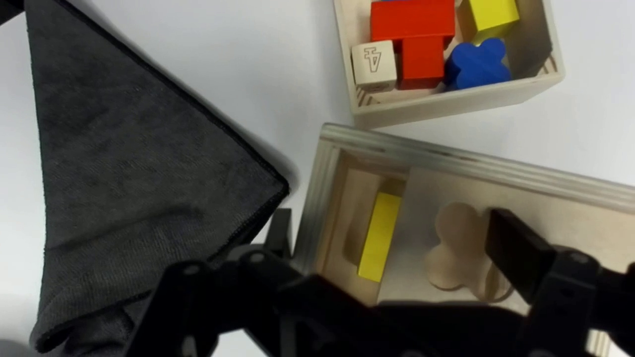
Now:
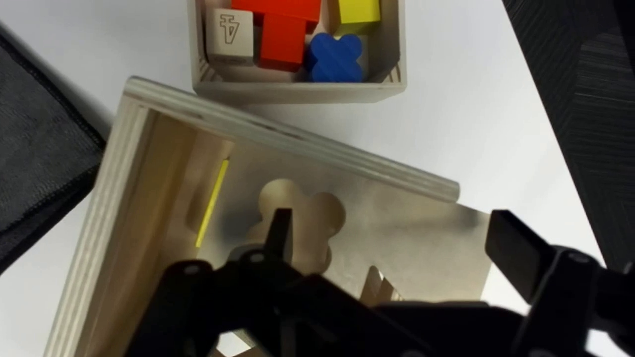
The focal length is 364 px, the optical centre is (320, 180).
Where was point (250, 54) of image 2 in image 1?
[394, 78]
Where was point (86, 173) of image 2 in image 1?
[269, 201]
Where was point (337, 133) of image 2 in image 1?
[485, 139]
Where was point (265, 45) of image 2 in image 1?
[406, 67]
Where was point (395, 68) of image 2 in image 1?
[548, 59]
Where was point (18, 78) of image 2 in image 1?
[213, 133]
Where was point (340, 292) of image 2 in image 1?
on the gripper
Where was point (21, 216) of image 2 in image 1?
[227, 241]
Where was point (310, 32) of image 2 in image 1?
[446, 47]
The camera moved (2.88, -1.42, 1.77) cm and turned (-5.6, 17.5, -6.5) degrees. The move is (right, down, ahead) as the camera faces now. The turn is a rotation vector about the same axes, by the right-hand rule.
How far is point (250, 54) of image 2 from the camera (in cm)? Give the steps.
Match in image 1: (394, 78)
Lens distortion: small
With the camera's turn undone = (394, 78) rotated by (5.6, -17.5, 6.5) degrees = (296, 44)
Parallax in x = 296 - 250 = 46 px
Pixels from centre = 296 - 320 = -24 px
Depth = (focal length * move right - pixels from centre * move ahead) / parallax = (364 * 2.88 - (-24) * 1.77) / 46 = (1048.32 - (-42.48)) / 46 = 1090.8 / 46 = 23.7 cm
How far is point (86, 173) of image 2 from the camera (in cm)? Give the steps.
Match in image 1: (269, 201)
Lens distortion: small
With the camera's turn undone = (269, 201) rotated by (5.6, -17.5, 6.5) degrees = (147, 152)
Parallax in x = 147 - 86 = 61 px
Pixels from centre = 147 - 320 = -173 px
Depth = (focal length * move right - pixels from centre * move ahead) / parallax = (364 * 2.88 - (-173) * 1.77) / 61 = (1048.32 - (-306.21)) / 61 = 1354.53 / 61 = 22.2 cm
